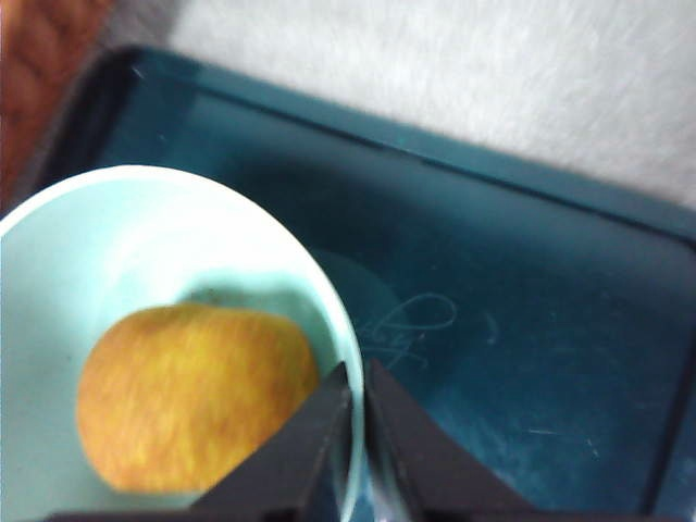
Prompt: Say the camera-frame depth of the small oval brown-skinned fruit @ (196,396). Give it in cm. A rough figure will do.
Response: Maybe 12 centimetres.

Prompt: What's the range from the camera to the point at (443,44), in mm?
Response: About 191 millimetres from the camera.

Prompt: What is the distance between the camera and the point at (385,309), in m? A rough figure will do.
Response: 0.18 metres from the camera.

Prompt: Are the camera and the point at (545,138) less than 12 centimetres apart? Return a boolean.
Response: False

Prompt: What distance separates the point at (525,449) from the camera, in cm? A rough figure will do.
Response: Maybe 16 centimetres.

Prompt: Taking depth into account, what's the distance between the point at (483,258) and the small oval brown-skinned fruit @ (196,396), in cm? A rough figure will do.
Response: It's about 11 centimetres.

